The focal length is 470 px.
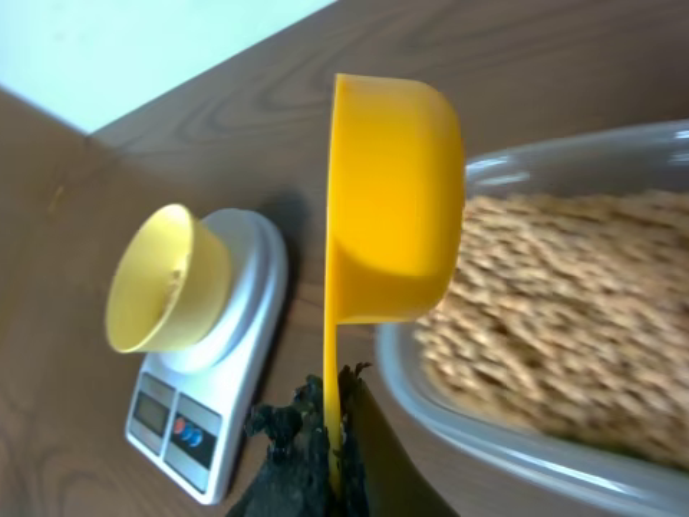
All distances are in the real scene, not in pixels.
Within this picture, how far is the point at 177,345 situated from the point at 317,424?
0.941 feet

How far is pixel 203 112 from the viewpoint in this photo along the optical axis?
0.625 m

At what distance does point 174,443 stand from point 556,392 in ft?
0.982

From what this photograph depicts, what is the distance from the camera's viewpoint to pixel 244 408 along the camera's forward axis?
330 mm

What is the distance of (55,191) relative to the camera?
3.248ft

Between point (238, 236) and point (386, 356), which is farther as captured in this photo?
point (238, 236)

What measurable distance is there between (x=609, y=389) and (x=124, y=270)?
361 mm

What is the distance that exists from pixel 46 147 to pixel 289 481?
3.779ft

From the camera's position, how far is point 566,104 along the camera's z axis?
272mm

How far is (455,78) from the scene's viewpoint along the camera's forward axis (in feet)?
1.106

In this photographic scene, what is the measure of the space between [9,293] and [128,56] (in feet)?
1.894

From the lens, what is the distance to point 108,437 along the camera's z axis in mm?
461

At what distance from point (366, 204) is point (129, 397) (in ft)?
1.498

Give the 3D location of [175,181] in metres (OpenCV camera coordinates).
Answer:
(-0.220, -0.100, 0.594)

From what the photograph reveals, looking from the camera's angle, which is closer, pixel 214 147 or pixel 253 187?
pixel 253 187

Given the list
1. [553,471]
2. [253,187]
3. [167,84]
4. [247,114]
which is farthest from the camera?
[167,84]

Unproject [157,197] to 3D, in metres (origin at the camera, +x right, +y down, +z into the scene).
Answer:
(-0.254, -0.083, 0.616)

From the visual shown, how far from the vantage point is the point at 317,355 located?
1.048 ft

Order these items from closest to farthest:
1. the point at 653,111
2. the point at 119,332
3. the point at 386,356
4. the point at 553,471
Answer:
the point at 553,471 → the point at 386,356 → the point at 653,111 → the point at 119,332

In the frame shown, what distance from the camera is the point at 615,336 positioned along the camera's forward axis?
165mm

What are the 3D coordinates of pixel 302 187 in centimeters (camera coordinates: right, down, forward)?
(-3.7, -6.2, 40.6)

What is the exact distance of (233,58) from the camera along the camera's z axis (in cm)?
62.8

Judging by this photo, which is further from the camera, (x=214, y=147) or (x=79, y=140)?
(x=79, y=140)
